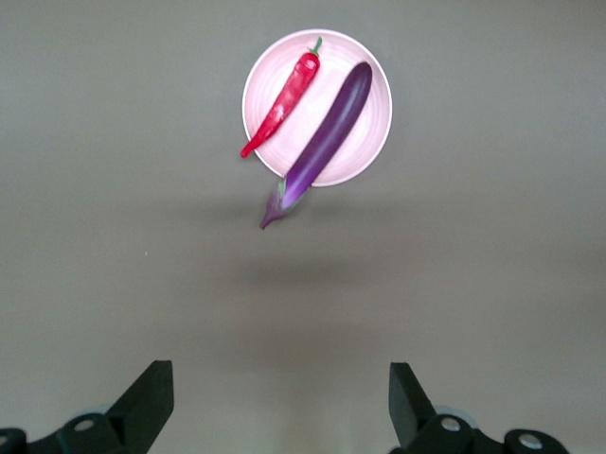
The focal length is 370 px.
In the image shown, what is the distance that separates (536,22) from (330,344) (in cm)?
54.1

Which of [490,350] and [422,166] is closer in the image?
[422,166]

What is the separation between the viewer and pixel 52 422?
631 millimetres

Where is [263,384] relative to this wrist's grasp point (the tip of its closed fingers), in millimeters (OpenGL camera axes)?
(-60, -195, -449)

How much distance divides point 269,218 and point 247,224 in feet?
0.128

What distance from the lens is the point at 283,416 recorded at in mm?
630

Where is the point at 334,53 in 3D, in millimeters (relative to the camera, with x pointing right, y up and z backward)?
(38, 232, -476)

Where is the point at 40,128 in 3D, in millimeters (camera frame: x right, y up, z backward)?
(-370, 144, -507)

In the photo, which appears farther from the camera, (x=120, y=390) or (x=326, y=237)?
(x=120, y=390)

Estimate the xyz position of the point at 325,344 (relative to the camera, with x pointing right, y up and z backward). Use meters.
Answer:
(0.031, -0.184, -0.595)

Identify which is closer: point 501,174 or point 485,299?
point 501,174

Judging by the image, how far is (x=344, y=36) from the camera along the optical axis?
0.463 m

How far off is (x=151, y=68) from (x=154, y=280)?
0.305 m

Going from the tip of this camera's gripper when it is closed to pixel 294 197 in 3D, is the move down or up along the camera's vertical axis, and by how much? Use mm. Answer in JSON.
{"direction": "up", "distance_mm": 108}

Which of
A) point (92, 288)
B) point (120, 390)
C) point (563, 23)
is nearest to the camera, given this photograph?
point (563, 23)

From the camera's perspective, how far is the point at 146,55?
484 millimetres

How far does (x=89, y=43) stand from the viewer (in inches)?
18.90

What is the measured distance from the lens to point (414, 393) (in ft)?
0.402

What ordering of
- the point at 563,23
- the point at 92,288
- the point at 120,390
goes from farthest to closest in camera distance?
the point at 120,390
the point at 92,288
the point at 563,23

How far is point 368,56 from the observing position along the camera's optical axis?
0.475 m

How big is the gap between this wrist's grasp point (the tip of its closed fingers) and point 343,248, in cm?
39.7

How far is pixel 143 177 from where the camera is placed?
0.525 m

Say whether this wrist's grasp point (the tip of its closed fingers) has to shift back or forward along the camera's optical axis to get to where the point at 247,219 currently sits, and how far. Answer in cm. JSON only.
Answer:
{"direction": "forward", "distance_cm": 37.8}

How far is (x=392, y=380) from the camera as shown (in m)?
0.146

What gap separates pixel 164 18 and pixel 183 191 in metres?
0.227

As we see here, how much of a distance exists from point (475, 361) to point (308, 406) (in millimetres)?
291

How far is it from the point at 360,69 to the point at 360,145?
96 mm
